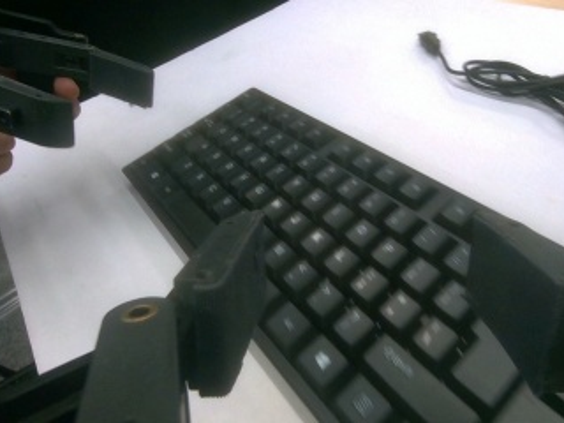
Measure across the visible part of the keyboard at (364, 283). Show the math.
Actual size ≈ 12.5 cm
Endpoints: (270, 358), (471, 200)
Size in pixels = √((471 - 270)² + (358 - 200)²) = 256 px
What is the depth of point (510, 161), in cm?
24.3
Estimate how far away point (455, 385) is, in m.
0.14
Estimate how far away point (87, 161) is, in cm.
33.2
